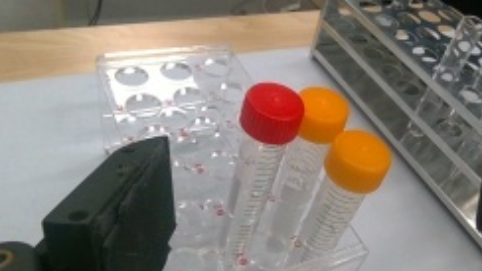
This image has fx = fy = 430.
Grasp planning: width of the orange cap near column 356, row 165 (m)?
approx. 0.019 meters
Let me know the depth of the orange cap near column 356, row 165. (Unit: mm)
approx. 139 millimeters
